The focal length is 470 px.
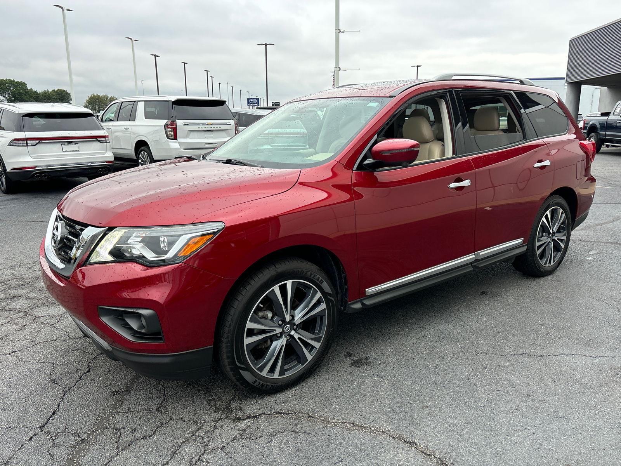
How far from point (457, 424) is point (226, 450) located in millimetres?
1163

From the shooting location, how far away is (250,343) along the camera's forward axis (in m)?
2.52

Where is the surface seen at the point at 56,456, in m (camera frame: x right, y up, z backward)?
(-1.18, -1.04, -2.21)

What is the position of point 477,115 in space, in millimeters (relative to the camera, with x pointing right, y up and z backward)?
(1356, 948, -3836)

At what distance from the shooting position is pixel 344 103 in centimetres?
346

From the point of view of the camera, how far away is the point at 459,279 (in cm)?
456

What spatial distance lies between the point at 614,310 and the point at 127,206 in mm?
3717

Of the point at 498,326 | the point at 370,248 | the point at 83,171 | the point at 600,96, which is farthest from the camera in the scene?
the point at 600,96

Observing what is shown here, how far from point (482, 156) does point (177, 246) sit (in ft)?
8.09

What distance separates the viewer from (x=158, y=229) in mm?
2252

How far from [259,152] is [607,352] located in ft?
8.91

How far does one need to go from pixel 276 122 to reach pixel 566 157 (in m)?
2.72

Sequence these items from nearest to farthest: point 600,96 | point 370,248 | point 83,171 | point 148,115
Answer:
point 370,248 < point 83,171 < point 148,115 < point 600,96

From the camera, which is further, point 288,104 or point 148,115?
point 148,115

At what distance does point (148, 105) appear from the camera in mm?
11203

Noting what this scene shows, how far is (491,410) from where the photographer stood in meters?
2.53

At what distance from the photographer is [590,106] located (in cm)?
5888

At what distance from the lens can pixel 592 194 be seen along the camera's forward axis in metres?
4.89

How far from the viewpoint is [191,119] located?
1076 cm

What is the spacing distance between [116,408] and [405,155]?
2167 millimetres

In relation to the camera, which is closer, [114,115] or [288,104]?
[288,104]

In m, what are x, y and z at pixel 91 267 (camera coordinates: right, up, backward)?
(-1.06, -0.17, -2.30)
